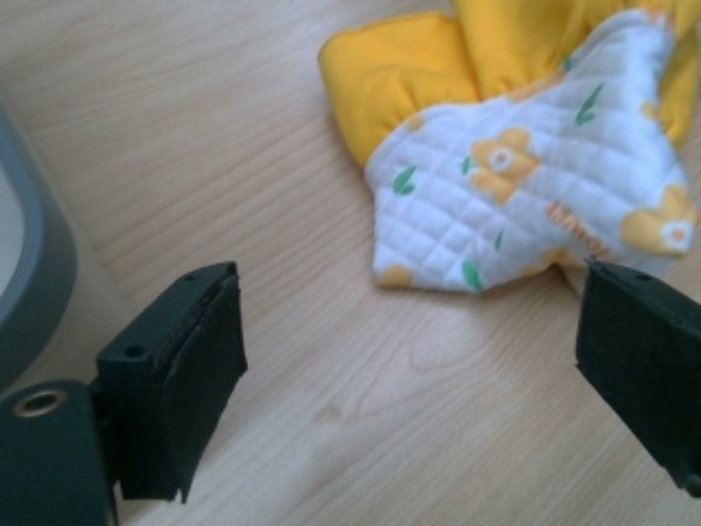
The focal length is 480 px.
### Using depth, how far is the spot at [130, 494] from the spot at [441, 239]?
That's roughly 145 millimeters.

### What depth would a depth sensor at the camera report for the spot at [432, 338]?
Close to 188 millimeters.

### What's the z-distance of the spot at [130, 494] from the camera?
70 millimeters.

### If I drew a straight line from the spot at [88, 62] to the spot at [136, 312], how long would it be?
roughly 178 millimeters

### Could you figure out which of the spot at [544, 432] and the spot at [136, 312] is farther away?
I think the spot at [136, 312].

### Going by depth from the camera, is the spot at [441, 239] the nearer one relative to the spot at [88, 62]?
Yep

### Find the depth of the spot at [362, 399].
Depth: 178 millimeters.

